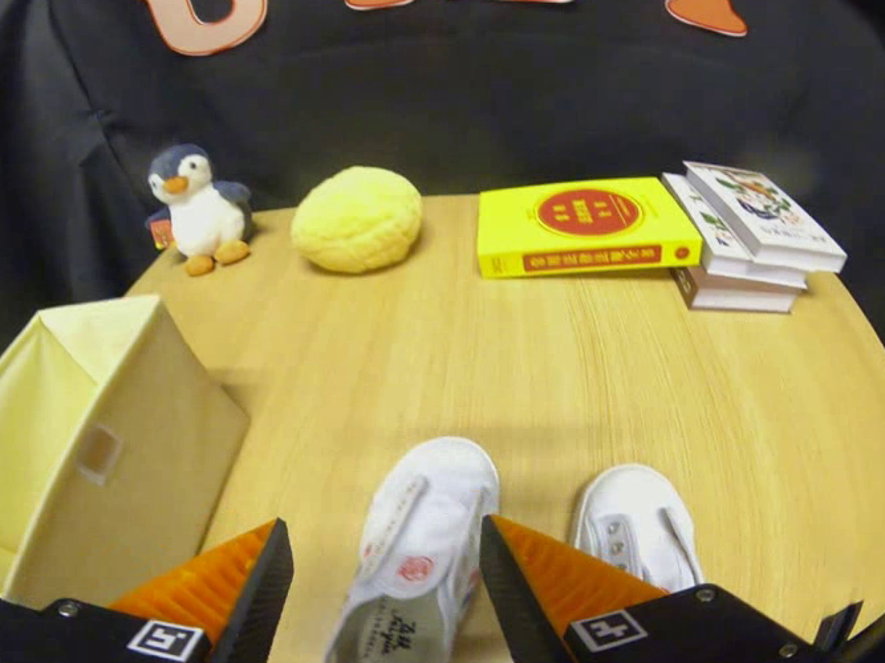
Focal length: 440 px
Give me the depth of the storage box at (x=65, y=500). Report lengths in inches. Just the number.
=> 7.5
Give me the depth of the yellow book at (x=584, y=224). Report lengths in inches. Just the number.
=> 17.7
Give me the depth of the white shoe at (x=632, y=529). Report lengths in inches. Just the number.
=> 8.6
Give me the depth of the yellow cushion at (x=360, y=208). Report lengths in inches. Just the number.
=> 18.7
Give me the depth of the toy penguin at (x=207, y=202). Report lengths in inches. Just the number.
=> 22.8
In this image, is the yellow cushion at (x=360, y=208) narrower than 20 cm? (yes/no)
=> Yes
